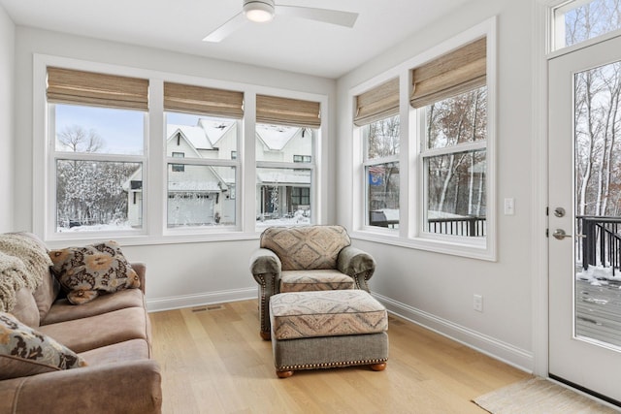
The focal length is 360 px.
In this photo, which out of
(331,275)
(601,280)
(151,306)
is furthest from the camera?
(151,306)

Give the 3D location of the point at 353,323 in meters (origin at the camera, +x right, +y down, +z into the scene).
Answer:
(0.28, 0.75, 2.31)

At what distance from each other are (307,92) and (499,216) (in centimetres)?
269

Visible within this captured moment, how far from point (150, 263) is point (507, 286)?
3186mm

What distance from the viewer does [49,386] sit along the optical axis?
101 centimetres

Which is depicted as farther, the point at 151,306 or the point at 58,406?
the point at 151,306

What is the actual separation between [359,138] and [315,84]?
866 mm

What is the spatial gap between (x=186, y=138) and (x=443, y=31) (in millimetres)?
2701

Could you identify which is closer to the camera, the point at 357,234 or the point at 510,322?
the point at 510,322

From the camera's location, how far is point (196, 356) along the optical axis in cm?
259

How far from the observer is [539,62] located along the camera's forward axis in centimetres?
227

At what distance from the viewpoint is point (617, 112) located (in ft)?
6.46

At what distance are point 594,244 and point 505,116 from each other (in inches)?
39.2

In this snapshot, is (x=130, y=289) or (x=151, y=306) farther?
(x=151, y=306)

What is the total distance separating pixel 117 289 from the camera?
2.49 meters

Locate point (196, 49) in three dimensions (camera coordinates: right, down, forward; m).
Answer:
(-1.15, -1.59, 3.64)

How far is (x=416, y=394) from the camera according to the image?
82.0 inches

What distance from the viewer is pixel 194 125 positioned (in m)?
3.93

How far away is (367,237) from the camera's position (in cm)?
397

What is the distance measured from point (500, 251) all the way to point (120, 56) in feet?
12.3

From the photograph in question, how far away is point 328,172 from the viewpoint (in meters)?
4.51

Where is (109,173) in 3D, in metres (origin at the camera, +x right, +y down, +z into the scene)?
(-2.00, -0.34, 3.57)

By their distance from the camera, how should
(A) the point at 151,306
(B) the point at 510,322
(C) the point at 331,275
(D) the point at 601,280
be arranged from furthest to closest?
1. (A) the point at 151,306
2. (C) the point at 331,275
3. (B) the point at 510,322
4. (D) the point at 601,280
